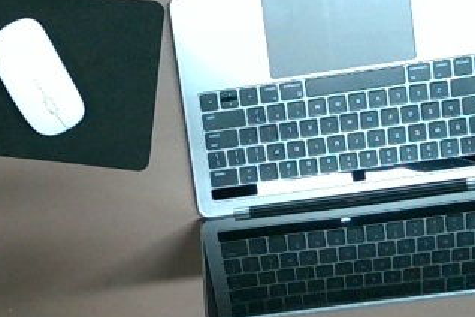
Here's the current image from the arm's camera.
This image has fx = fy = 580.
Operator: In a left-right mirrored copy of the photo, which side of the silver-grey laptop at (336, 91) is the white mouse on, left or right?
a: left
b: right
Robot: b
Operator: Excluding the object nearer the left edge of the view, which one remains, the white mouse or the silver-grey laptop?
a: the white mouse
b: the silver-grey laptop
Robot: b
